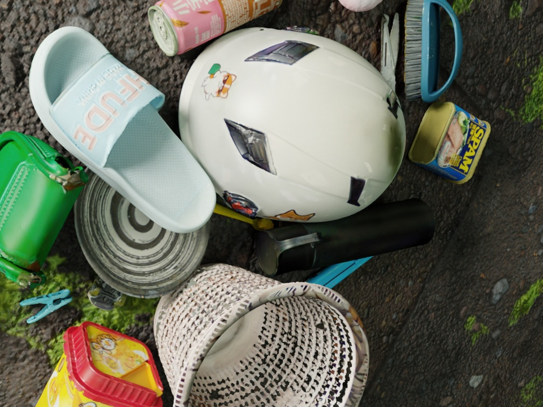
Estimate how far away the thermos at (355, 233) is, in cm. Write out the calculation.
Edge pixels: (256, 256), (434, 216)
Actual size across the line of sight ≈ 24.0 cm
Size in pixels = sqrt((434 - 256)^2 + (256 - 216)^2) = 182 px
Focal length ≈ 520 px
Depth = focal length * actual size / size in pixels = 520 * 24.0 / 182 = 68.6 cm
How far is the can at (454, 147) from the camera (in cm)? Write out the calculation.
Edge pixels: (465, 110), (434, 173)
Actual size across the line of sight ≈ 10.3 cm
Size in pixels = sqrt((465 - 434)^2 + (173 - 110)^2) = 70 px
Depth = focal length * actual size / size in pixels = 520 * 10.3 / 70 = 76.5 cm
